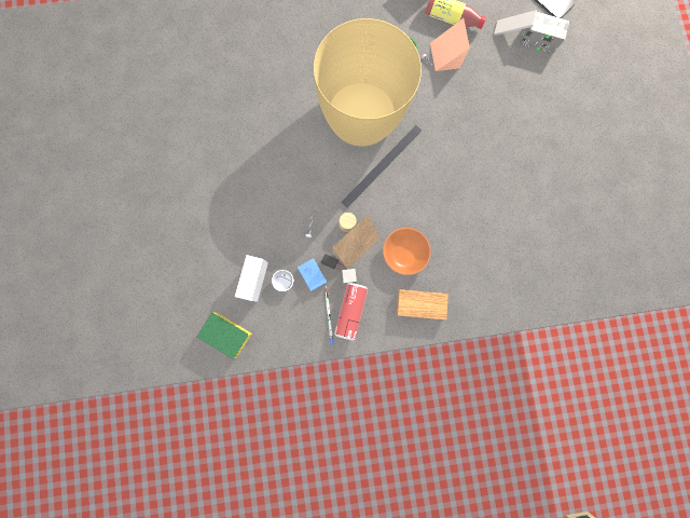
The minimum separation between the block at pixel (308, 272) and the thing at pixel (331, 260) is 1.1 cm.
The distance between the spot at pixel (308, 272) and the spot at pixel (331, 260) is 6.5 cm.
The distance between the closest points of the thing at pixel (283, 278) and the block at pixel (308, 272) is 2.1 cm.
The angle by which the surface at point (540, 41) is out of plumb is 0 deg.
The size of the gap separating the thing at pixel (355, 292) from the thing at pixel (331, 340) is 1.2 cm.
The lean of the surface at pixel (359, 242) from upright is 30 deg.
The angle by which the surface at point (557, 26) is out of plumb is 90 deg.
